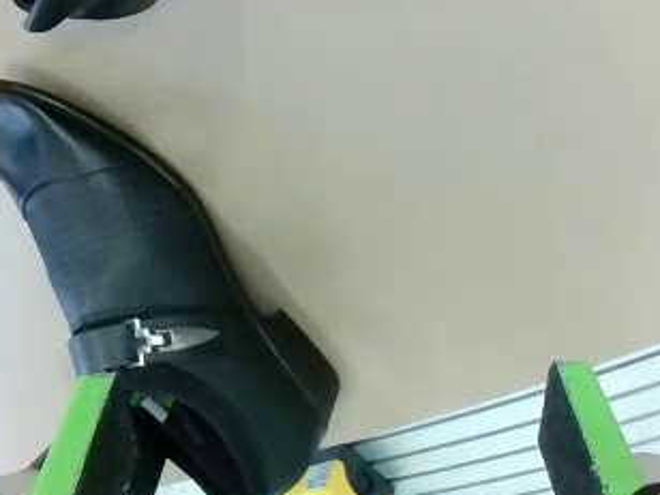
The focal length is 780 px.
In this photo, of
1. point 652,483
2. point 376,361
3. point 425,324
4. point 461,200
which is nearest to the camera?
point 652,483

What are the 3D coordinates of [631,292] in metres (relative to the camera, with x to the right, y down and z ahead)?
(0.140, 0.023, 0.346)

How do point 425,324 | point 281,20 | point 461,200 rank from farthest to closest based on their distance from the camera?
point 425,324
point 461,200
point 281,20

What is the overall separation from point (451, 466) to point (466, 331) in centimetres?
36.5

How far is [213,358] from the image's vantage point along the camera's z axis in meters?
0.393

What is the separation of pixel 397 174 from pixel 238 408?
0.481 ft

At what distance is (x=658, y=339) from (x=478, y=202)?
0.116m

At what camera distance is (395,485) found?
77.8 centimetres

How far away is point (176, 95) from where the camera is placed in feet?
1.216

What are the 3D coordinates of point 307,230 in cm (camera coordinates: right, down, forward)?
(-1.1, -0.9, 39.5)

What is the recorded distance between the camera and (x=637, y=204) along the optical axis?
31.5cm

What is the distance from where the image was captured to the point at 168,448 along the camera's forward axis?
42.0 centimetres

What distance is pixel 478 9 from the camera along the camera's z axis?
0.286 metres

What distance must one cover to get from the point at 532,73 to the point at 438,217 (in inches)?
3.52

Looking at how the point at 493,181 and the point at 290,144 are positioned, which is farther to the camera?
the point at 290,144

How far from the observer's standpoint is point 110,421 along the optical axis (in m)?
0.128

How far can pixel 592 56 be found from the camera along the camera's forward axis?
0.922 ft

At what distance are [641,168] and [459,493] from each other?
0.524 metres

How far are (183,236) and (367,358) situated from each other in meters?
0.128

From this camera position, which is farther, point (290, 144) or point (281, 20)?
point (290, 144)

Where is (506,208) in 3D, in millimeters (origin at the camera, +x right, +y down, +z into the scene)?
(79, -17, 342)

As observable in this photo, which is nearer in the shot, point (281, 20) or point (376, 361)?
point (281, 20)

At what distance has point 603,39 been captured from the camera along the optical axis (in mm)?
275
